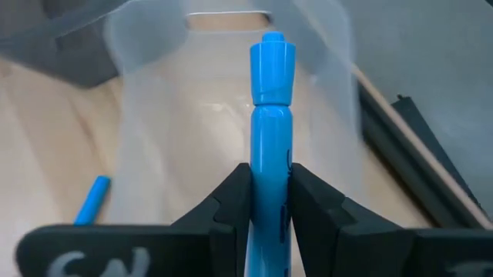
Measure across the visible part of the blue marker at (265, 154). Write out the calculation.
Actual size ≈ 1.6 cm
Endpoints: (250, 154), (291, 154)
Apparent size = 291 - 250 = 41 px
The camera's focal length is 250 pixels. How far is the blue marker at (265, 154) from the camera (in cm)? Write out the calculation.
Depth = focal length × actual size / apparent size = 250 × 1.6 / 41 = 9.8 cm
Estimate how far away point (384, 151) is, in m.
0.19
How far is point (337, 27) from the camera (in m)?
0.15
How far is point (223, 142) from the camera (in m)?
0.21
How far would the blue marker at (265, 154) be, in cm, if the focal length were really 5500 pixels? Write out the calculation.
Depth = focal length × actual size / apparent size = 5500 × 1.6 / 41 = 214.6 cm
